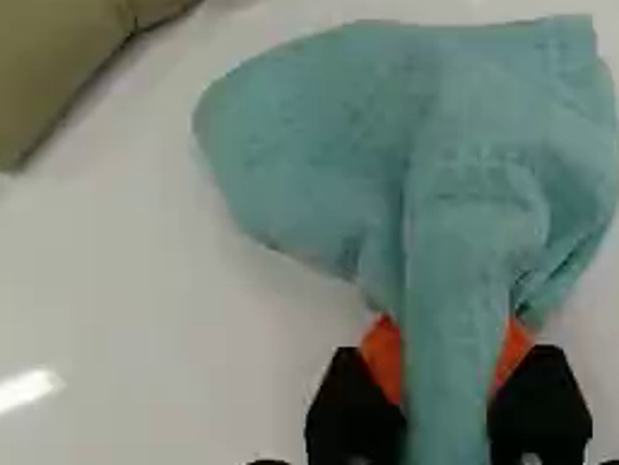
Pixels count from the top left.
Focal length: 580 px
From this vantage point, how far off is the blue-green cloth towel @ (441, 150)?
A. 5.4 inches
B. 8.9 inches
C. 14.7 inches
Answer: A
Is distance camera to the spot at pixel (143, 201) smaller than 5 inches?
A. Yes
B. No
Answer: B
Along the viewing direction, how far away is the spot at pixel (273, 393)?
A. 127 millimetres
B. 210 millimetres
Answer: B
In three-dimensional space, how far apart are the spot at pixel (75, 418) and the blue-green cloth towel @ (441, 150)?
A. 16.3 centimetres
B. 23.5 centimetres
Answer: A
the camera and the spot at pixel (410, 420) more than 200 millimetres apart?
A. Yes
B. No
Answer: B
